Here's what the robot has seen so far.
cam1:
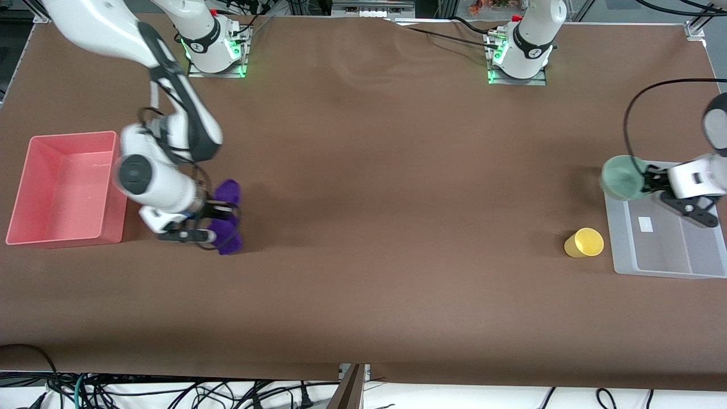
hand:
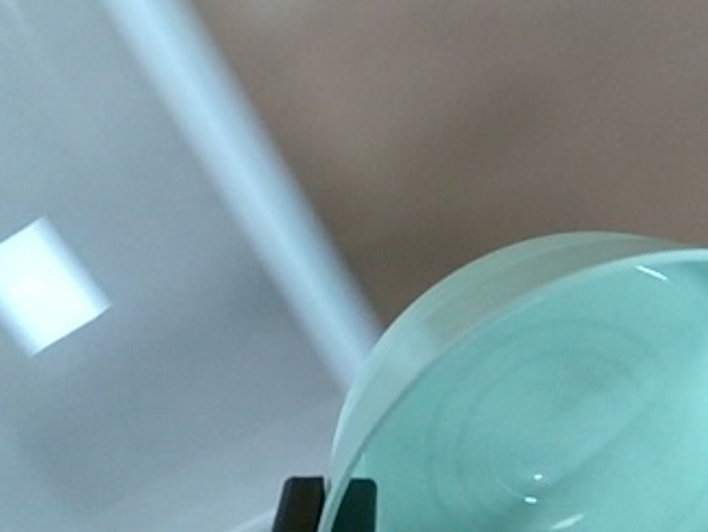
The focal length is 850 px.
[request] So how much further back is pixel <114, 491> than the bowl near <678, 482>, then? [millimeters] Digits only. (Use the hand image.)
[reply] 184
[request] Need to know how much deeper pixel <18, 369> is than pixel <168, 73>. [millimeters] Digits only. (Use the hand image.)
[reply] 48
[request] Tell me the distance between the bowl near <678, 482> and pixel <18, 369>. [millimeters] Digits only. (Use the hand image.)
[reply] 273
